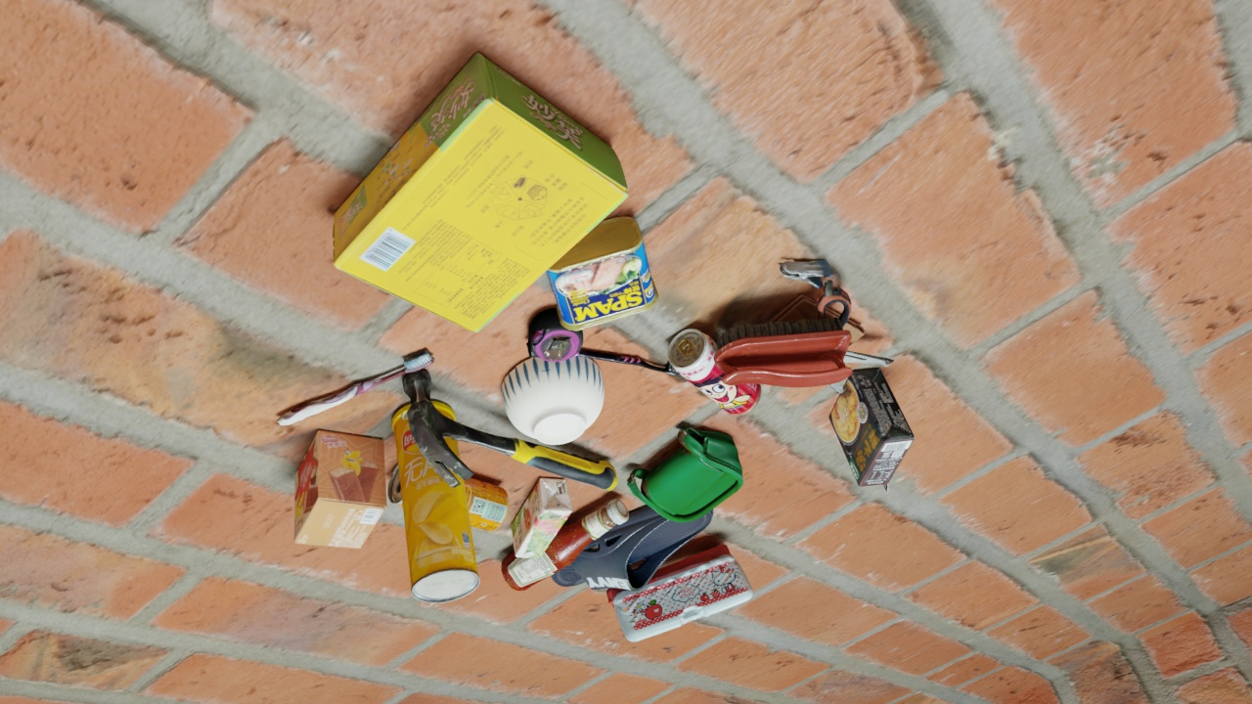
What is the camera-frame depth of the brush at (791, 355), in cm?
96.7
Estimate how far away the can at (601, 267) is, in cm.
86.9
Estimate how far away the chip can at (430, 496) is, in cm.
96.1
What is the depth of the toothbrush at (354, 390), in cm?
95.1
